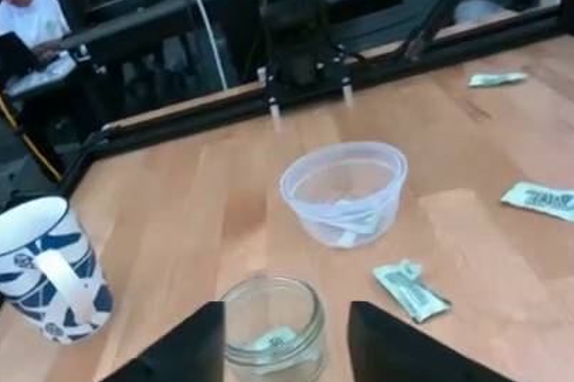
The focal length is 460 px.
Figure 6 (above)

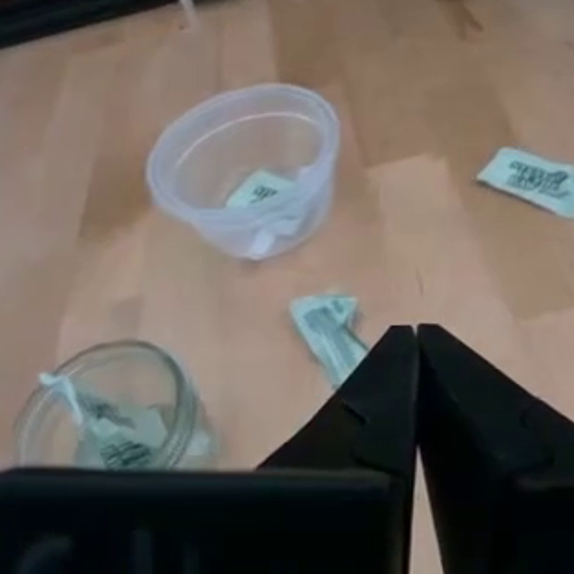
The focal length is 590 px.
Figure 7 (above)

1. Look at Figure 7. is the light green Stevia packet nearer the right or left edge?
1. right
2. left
1
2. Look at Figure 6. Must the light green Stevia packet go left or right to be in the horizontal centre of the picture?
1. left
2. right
1
